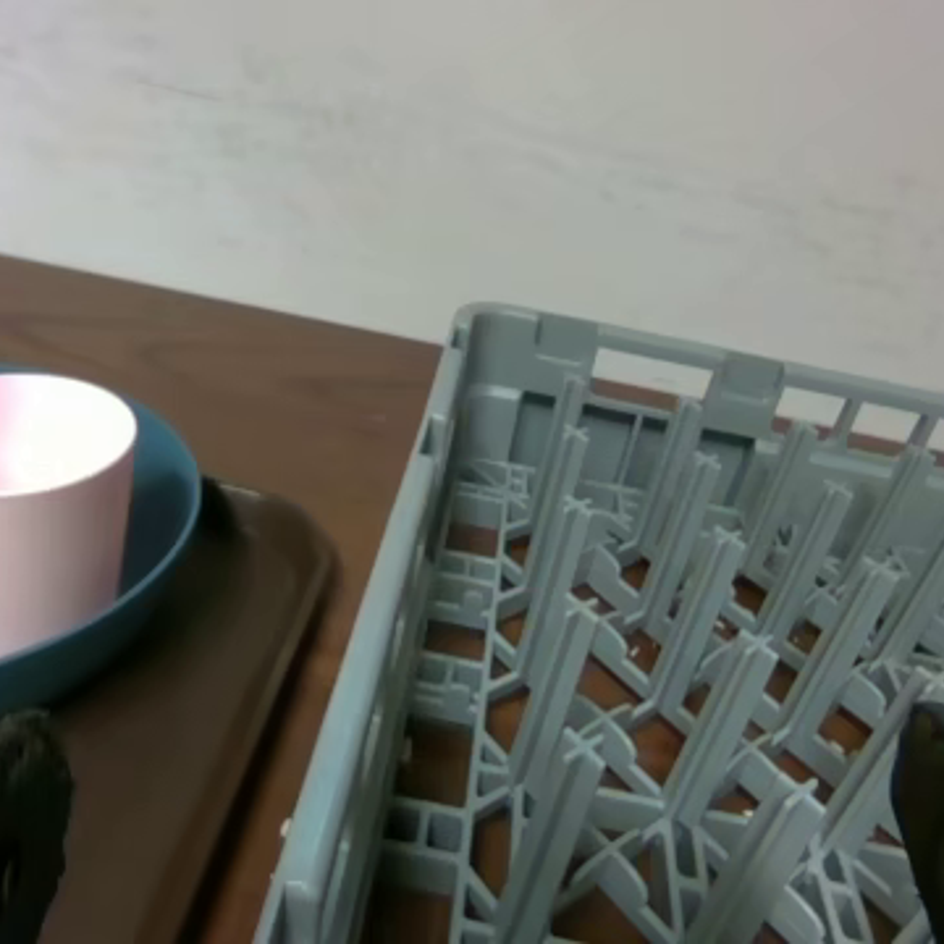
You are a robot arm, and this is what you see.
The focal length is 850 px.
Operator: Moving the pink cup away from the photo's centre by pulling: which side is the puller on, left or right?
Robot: left
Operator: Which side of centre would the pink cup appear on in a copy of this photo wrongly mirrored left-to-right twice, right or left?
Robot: left
